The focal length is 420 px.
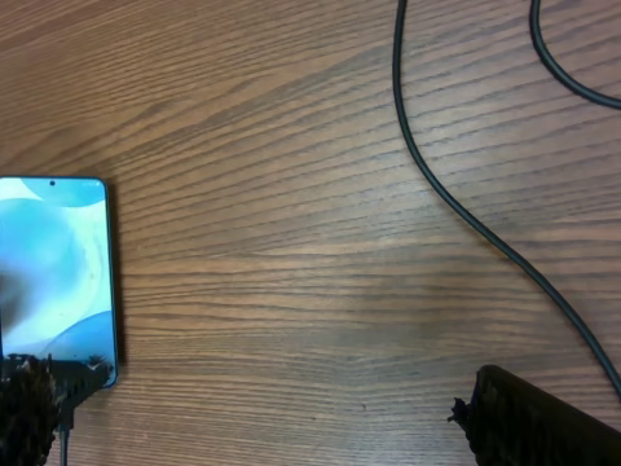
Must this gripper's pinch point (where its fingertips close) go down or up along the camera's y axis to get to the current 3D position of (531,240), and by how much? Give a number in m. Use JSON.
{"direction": "up", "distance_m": 0.030}

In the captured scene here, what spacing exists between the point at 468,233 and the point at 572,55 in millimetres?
111

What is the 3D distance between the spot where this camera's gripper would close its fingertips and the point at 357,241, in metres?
0.186

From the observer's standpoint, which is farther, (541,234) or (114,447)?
(114,447)

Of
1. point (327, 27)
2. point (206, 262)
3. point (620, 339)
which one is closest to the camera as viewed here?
point (620, 339)

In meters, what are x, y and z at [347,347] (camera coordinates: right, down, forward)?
(0.023, 0.074, 0.276)

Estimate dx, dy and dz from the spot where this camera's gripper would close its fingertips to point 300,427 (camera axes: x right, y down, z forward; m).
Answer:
(0.002, 0.098, 0.191)

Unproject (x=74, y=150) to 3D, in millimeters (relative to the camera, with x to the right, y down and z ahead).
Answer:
(-197, -69, 331)

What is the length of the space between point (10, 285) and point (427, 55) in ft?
1.091

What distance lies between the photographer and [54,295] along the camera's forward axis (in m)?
0.301

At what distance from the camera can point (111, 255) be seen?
0.321 meters

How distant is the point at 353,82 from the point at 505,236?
13.1cm

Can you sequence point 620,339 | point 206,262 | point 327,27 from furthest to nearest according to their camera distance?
point 206,262, point 327,27, point 620,339

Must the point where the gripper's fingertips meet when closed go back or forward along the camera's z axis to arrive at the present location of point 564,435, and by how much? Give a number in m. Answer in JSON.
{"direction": "back", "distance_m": 0.023}

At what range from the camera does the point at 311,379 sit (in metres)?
0.283

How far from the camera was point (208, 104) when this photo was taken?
29.9 cm

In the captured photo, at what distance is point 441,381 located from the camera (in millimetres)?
263

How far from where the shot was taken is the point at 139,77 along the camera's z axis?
314mm

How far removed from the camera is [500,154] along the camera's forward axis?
25.3 cm

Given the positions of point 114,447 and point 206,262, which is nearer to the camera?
point 206,262

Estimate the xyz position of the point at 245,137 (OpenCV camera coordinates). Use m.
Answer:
(-0.046, -0.067, 0.292)

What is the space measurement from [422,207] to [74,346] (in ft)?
0.889

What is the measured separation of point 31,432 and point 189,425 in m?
0.253

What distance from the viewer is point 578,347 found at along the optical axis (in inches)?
9.63

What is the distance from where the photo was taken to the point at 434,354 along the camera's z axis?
0.263m

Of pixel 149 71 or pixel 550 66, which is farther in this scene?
pixel 149 71

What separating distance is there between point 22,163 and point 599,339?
440mm
